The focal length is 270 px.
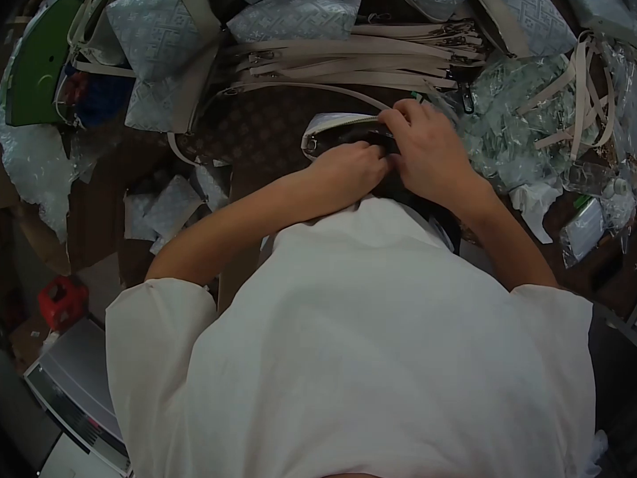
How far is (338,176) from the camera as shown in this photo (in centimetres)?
26.2

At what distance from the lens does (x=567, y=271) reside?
1.525ft

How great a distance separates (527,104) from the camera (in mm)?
346

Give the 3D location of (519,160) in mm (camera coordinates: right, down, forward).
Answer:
(363, -150, 385)

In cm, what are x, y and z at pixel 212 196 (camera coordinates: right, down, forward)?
(-40.1, -15.8, 96.1)

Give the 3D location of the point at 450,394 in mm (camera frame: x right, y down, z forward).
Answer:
(75, 92, 127)

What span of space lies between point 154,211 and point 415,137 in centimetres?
93.8

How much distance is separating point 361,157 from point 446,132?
0.10 meters

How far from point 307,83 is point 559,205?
0.58 meters

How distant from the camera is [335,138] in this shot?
0.32 metres

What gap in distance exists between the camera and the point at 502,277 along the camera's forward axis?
246 millimetres

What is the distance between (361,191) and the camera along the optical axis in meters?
0.27

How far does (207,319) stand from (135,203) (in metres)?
0.93

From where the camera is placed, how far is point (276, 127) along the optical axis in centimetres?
46.8

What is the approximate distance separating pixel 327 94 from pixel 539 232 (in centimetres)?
52.7

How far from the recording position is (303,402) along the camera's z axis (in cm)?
13.3

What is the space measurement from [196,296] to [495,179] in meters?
0.53

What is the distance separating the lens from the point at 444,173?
0.24 m
